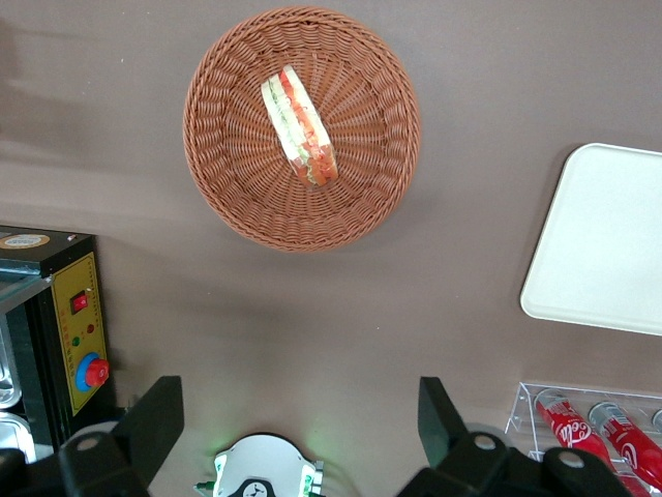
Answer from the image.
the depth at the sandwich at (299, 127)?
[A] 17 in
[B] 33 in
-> [A]
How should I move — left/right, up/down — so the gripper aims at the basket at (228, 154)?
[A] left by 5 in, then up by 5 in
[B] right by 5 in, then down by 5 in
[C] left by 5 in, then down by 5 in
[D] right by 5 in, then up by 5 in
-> [A]
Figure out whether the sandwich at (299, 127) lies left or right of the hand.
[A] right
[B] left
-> [B]
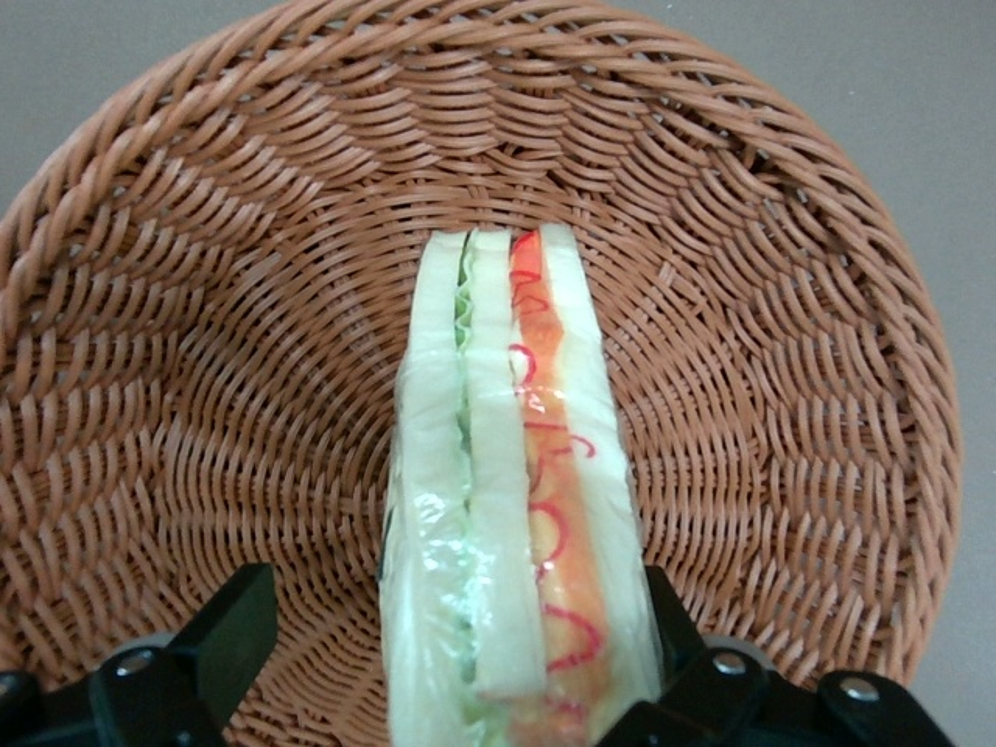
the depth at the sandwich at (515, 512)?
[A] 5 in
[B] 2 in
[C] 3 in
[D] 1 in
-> [A]
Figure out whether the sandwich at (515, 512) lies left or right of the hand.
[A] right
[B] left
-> [A]
